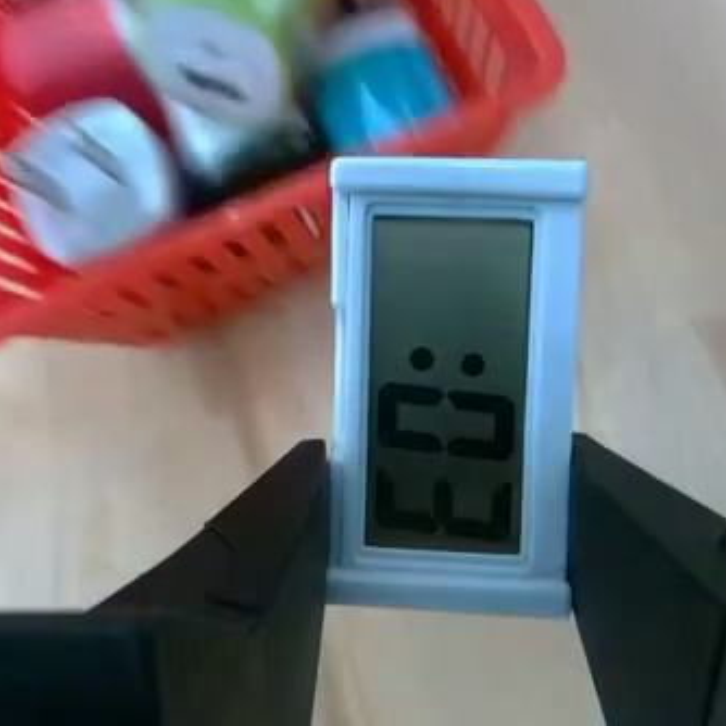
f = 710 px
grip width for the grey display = 2cm
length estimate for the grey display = 4cm
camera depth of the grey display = 9cm
